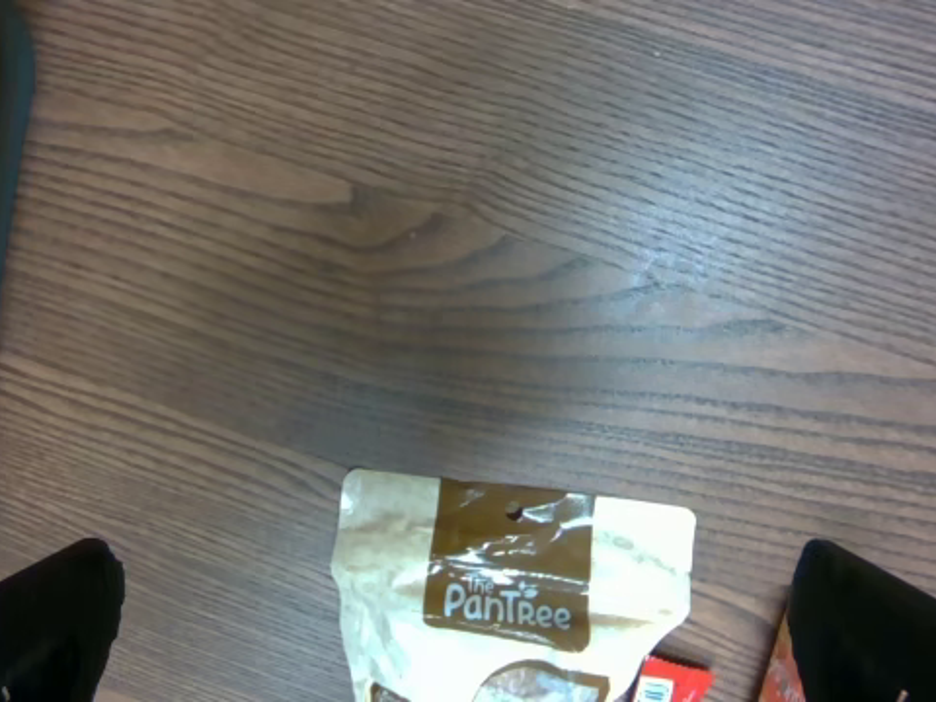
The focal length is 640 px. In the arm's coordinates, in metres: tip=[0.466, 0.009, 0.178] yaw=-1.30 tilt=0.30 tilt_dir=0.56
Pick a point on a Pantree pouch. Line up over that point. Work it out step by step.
Pantree pouch: at (513, 585)
Spot straight below the gripper: (481, 361)
Offset right in the image: about 0.016 m
Offset up in the image: about -0.095 m
Image right, in the arm's axes = (cos(yaw), sin(yaw)) = (cos(-1.30), sin(-1.30)) = (0.267, -0.964)
Image up, in the arm's axes = (-sin(yaw), cos(yaw)) = (0.964, 0.267)
Move = offset right * image right + offset up * image up = 0.016 * (0.267, -0.964) + (-0.095) * (0.964, 0.267) = (-0.087, -0.041) m
Target = tip + move = (0.466, 0.009) + (-0.087, -0.041) = (0.379, -0.032) m
Distance to move = sqrt((-0.087)^2 + (-0.041)^2) = 0.096 m
Lined up before moving (within 0.02 m)? 0.096 >= 0.02, so no
